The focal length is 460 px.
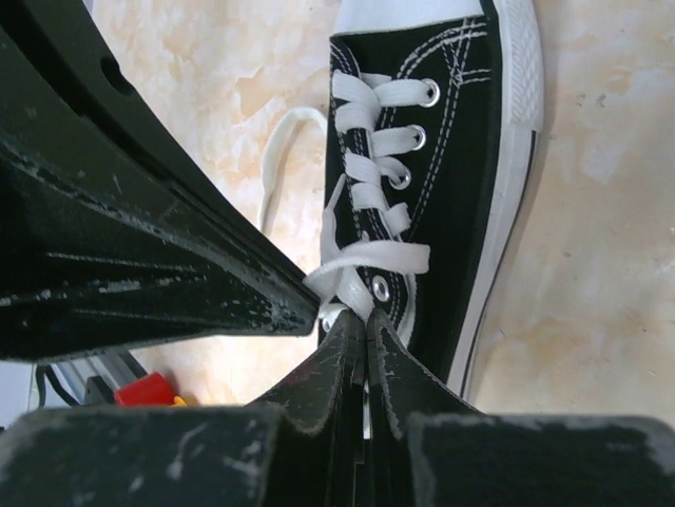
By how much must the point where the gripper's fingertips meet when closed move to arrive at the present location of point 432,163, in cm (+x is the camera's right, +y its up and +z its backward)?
(2.6, 5.5, -1.7)

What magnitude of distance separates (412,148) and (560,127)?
5.4cm

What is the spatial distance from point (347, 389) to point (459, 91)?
0.366ft

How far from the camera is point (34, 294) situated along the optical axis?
0.11 metres

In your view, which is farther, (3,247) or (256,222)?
(256,222)

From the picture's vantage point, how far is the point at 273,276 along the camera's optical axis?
12.4 centimetres

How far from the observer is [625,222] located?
0.470 feet

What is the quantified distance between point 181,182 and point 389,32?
0.331 feet

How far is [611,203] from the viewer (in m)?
0.15

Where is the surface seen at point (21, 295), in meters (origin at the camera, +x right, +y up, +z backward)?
(-0.073, -0.010, -0.112)

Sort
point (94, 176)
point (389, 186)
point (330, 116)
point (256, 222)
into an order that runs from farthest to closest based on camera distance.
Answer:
point (256, 222)
point (330, 116)
point (389, 186)
point (94, 176)

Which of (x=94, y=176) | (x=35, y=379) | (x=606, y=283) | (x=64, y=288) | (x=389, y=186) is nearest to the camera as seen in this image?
(x=94, y=176)

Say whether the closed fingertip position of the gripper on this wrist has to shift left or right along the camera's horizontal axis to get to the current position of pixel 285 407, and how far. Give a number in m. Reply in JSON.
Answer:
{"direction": "left", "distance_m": 0.018}

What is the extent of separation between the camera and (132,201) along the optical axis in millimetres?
99

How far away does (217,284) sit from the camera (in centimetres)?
12.3

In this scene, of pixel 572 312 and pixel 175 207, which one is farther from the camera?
pixel 572 312

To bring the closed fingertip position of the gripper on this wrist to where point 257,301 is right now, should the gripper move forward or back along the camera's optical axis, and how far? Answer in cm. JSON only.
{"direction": "back", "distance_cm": 2.1}

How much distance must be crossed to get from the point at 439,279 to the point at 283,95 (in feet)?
0.54

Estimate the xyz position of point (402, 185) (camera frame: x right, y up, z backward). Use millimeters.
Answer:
(25, 26, -173)

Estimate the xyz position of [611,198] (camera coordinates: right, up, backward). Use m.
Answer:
(0.093, 0.019, -0.146)

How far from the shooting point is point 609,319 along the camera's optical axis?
14.7 centimetres

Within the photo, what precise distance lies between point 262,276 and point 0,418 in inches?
27.68

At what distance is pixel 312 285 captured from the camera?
135 millimetres

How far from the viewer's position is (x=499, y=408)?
0.17 m

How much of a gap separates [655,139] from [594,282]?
50 mm

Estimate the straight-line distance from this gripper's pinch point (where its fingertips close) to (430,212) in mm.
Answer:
49
